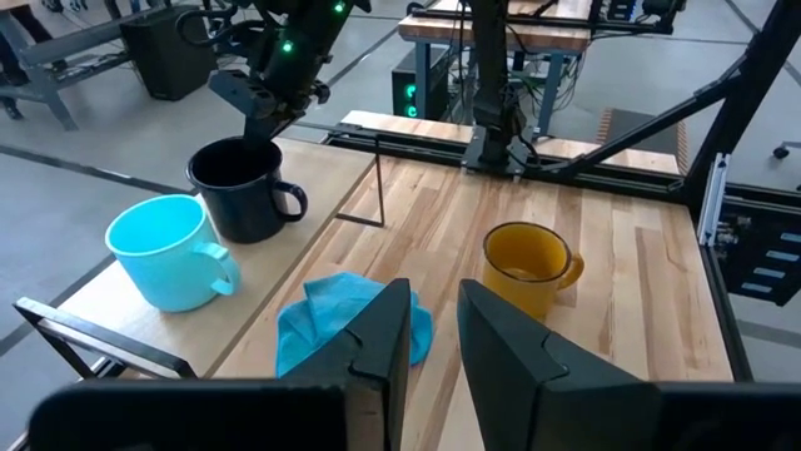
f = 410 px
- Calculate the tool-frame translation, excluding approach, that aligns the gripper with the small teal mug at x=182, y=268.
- left: 20.9 cm and down: 10.2 cm
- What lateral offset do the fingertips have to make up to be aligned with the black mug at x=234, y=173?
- left: 21.0 cm
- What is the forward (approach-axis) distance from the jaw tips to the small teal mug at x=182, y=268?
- 23.1 cm
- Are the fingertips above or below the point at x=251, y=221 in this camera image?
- below
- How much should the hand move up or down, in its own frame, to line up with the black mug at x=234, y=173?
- down: 4.5 cm
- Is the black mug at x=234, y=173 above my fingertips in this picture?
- yes
